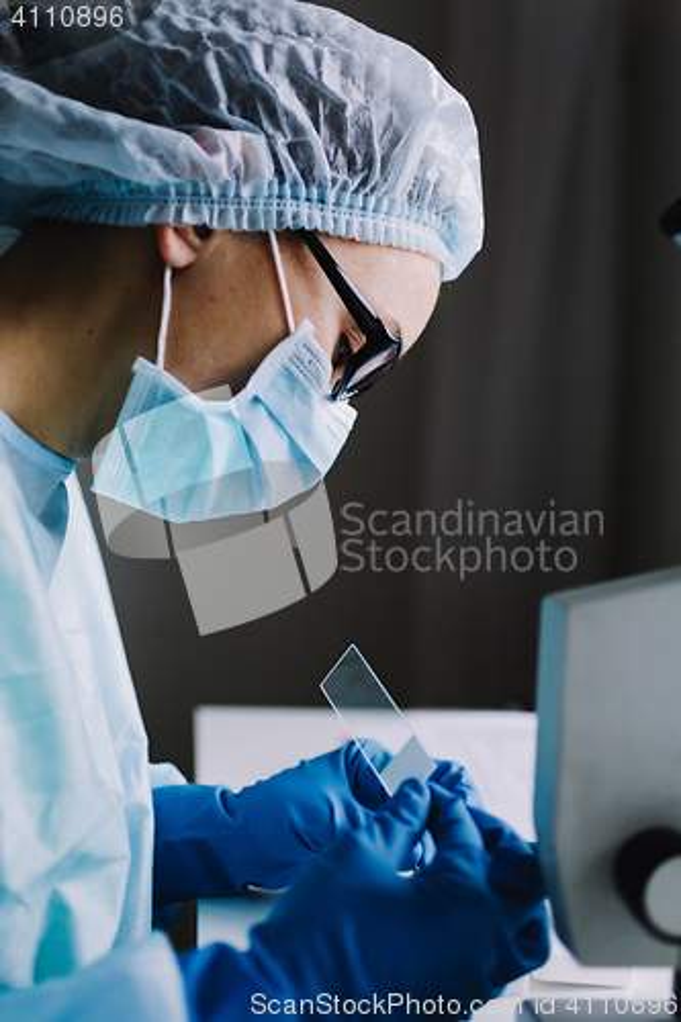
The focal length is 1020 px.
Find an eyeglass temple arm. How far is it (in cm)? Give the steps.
Pixel: (340, 283)
Endpoints: (303, 231), (379, 328)
Span in the image = √((379 - 303)² + (328 - 231)²) = 123 px
True span ≈ 6.0 cm
Depth = focal length · true span / span in the image = 1020 · 6.0 / 123 = 49.8 cm
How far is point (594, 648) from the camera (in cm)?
33.8
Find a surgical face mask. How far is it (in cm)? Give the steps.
Pixel: (225, 432)
Endpoints: (93, 485), (330, 393)
Span in the image = √((330 - 93)² + (485 - 393)²) = 254 px
True span ≈ 13.3 cm
Depth = focal length · true span / span in the image = 1020 · 13.3 / 254 = 53.4 cm
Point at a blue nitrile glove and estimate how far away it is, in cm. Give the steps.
Pixel: (258, 824)
Endpoints: (154, 867), (389, 759)
Span in the image = √((389 - 154)² + (867 - 759)²) = 259 px
True span ≈ 13.7 cm
Depth = focal length · true span / span in the image = 1020 · 13.7 / 259 = 54.0 cm
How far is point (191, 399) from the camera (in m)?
0.511
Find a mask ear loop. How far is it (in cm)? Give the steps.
Pixel: (164, 319)
Endpoints: (160, 368), (168, 266)
Span in the image = √((168 - 160)² + (368 - 266)²) = 102 px
True span ≈ 5.0 cm
Depth = focal length · true span / span in the image = 1020 · 5.0 / 102 = 50.0 cm
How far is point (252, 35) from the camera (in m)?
0.485
